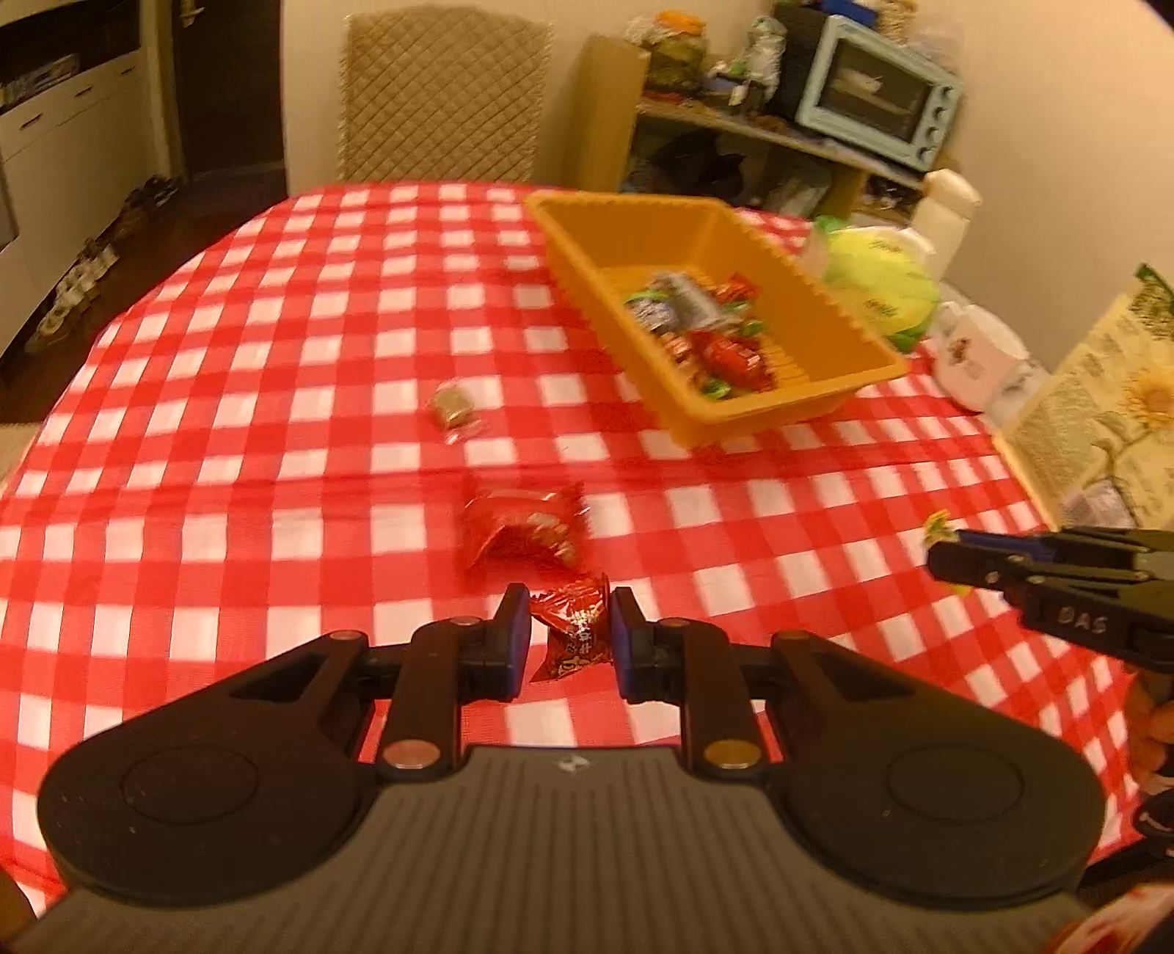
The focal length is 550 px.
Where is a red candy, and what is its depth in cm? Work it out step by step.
Position in the image: (572, 610)
Opposite edges: (569, 584), (571, 673)
Size in the image = sqrt((571 - 569)^2 + (673 - 584)^2) = 89 px
Real size: about 2.5 cm
Distance from the camera = focal length * real size / size in the image = 550 * 2.5 / 89 = 15.4 cm
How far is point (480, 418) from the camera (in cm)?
33.7
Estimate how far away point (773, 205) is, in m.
1.262
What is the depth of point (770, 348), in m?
0.444
